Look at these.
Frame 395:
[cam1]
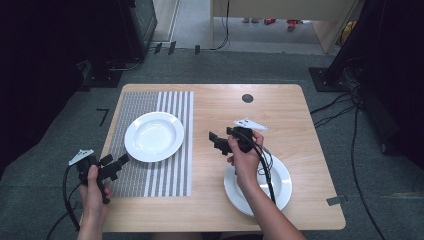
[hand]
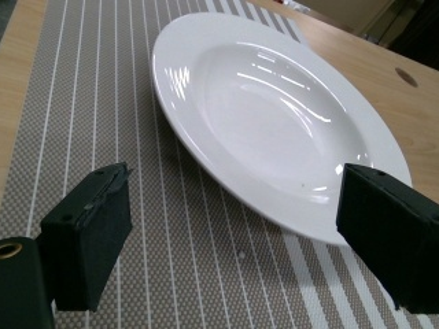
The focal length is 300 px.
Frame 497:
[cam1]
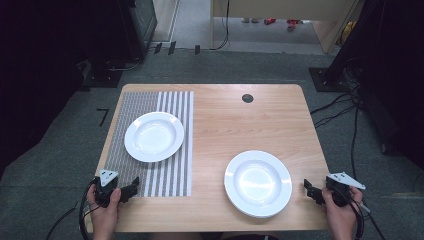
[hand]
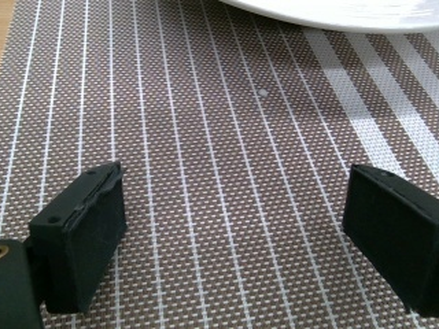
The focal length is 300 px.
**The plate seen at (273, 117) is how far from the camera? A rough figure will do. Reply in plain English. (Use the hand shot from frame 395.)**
Along the camera's viewing axis, the plate seen at (273, 117) is 25 centimeters out.

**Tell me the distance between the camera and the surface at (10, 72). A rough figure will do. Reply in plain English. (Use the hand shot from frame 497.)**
The distance from the camera to the surface at (10, 72) is 13 centimeters.

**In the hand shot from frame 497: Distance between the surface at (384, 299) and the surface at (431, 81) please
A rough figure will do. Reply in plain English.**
The distance from the surface at (384, 299) to the surface at (431, 81) is 11 centimeters.

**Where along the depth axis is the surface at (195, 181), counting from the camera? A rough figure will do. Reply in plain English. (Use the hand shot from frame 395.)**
The surface at (195, 181) sits 18 centimeters from the camera.

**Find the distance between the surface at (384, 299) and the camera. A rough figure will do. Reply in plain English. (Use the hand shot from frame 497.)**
The surface at (384, 299) appears at a camera distance of 10 centimeters.

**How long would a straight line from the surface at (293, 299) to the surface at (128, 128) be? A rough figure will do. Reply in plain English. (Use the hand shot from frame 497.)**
The surface at (293, 299) and the surface at (128, 128) sit about 9 centimeters from each other.

